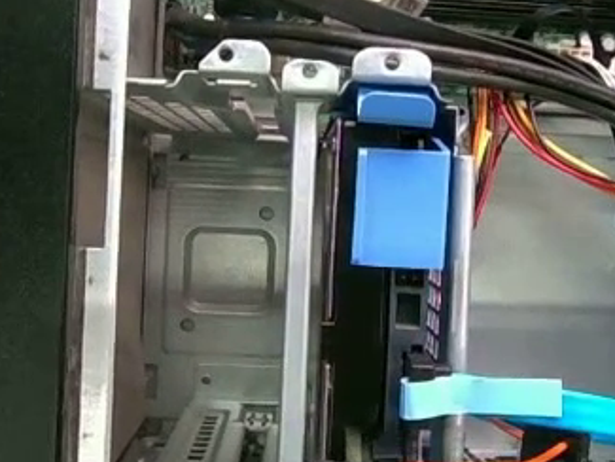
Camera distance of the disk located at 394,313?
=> 7 in.
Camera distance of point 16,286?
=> 6 in.
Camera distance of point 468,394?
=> 6 in.
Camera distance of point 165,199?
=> 12 in.
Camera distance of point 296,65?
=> 6 in.
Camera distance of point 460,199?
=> 7 in.
